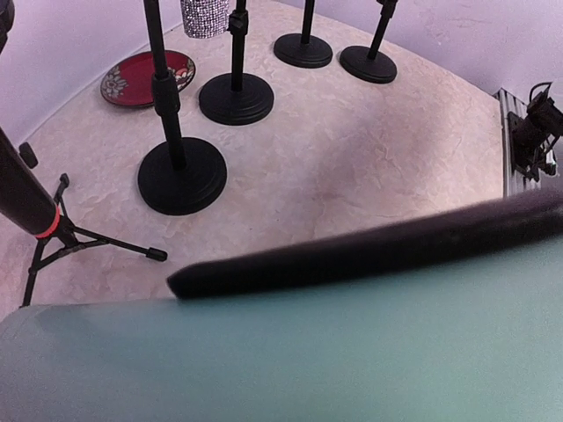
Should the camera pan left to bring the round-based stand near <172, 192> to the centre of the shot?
yes
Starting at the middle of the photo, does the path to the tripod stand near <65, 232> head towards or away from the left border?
towards
